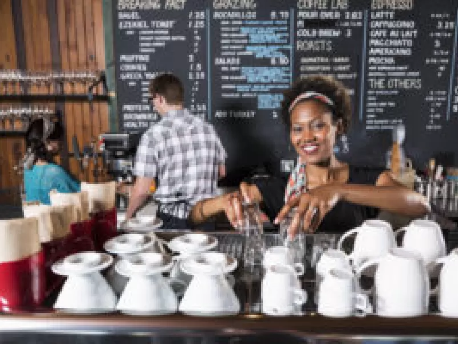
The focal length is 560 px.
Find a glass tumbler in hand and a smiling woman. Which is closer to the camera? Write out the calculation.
Glass tumbler in hand: pixel (252, 236), depth ≈ 108.2 cm
Smiling woman: pixel (319, 171), depth ≈ 189.1 cm
Comparison: 108.2 < 189.1
Closer to the camera: glass tumbler in hand
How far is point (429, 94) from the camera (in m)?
2.47
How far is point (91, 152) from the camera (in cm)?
256.5
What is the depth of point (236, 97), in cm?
246.9
